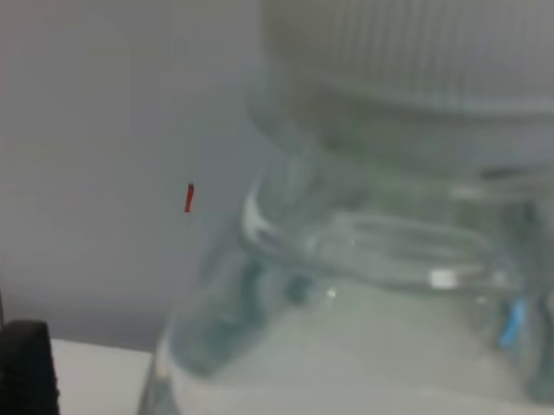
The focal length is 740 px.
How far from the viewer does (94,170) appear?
0.25 metres

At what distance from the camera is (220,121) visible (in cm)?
23.8

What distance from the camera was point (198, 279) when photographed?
0.27 meters

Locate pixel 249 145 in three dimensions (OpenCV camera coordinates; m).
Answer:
(-0.009, -0.020, 0.241)

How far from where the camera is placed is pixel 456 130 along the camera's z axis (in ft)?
0.74

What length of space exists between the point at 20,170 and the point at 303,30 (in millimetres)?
108

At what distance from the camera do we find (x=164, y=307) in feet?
0.91

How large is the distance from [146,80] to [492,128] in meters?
0.11

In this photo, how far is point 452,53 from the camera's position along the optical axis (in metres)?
0.21

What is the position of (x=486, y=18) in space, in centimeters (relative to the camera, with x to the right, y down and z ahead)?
(6.0, -5.4, 20.9)

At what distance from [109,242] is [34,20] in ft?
0.26

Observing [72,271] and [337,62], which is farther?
[72,271]

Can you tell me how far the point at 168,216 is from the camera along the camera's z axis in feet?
0.84

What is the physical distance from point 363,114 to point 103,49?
8.3cm

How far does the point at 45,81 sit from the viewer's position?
9.42 inches

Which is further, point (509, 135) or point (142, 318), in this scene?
point (142, 318)

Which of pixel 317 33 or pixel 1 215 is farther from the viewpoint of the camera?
pixel 1 215

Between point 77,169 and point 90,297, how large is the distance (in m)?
0.05

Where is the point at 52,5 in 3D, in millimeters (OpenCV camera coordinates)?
(-67, -61, 227)

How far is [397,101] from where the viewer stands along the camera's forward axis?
8.86 inches
